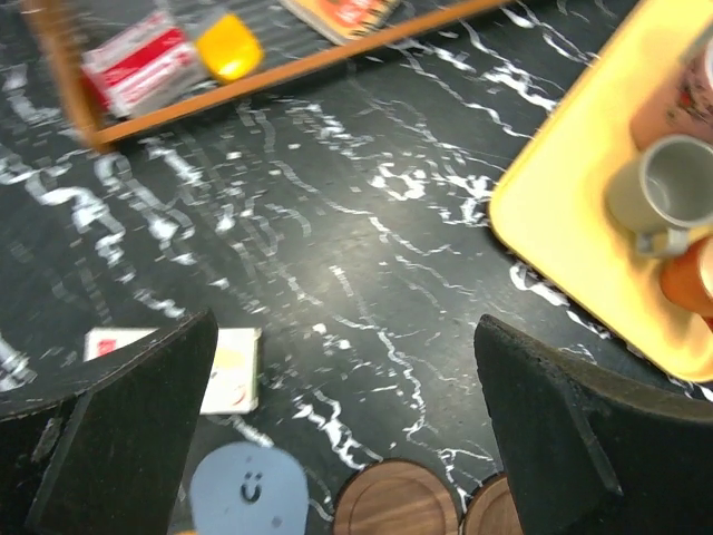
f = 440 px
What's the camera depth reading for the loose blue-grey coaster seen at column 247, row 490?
About 31.0cm
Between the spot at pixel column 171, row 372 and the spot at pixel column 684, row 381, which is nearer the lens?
The spot at pixel column 171, row 372
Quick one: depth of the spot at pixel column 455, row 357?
About 33.2cm
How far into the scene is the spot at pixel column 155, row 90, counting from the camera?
About 32.7cm
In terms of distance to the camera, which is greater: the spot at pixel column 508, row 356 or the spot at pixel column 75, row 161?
The spot at pixel column 75, row 161
